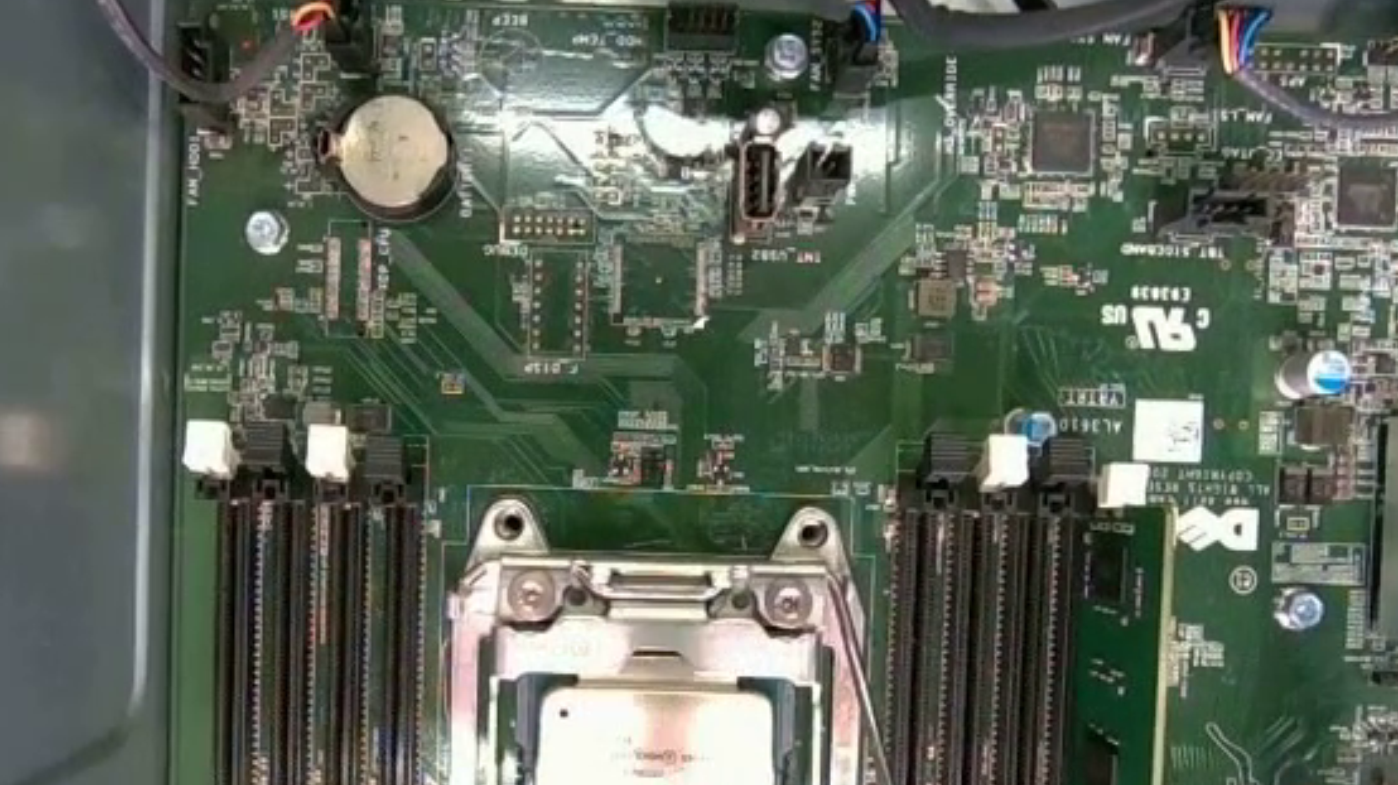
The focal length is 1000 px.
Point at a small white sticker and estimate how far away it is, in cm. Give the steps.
Pixel: (1169, 427)
Edges: (1134, 431), (1202, 431)
Span in pixels = 1202 − 1134 = 68 px
Actual span ≈ 1.3 cm
Depth = focal length × actual span / span in pixels = 1000 × 1.3 / 68 = 19.1 cm
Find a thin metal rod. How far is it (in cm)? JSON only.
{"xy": [839, 596], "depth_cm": 18.2}
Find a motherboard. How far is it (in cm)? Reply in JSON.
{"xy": [680, 377], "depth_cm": 18.8}
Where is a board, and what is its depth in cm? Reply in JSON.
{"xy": [574, 344], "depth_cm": 18.8}
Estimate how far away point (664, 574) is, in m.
0.183
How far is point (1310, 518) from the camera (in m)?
0.190
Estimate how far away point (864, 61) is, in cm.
17.4
